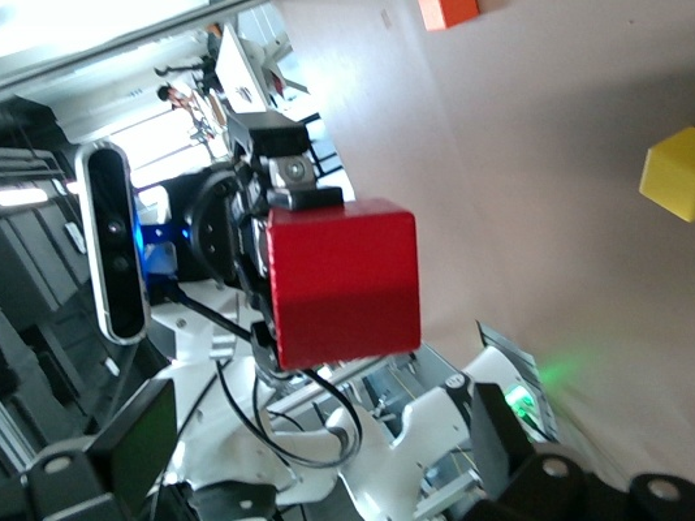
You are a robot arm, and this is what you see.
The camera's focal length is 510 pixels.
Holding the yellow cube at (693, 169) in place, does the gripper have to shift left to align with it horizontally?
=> No
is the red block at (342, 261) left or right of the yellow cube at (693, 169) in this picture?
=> Left
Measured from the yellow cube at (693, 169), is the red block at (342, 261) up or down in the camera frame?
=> Down
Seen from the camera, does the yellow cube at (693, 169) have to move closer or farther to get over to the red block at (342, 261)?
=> Closer
